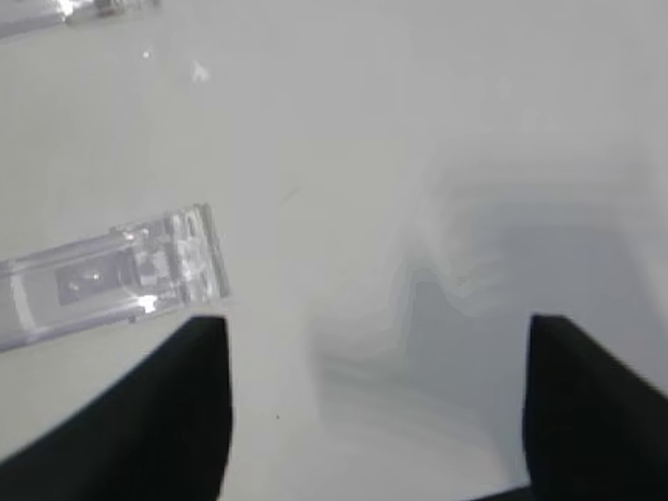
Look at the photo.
The actual distance between the point at (x=393, y=31) and the point at (x=565, y=350) is close to 0.231 meters.
The range from the camera to the point at (x=630, y=374) is 0.096 meters.
From the lens, the point at (x=62, y=293) is about 0.299 meters away.
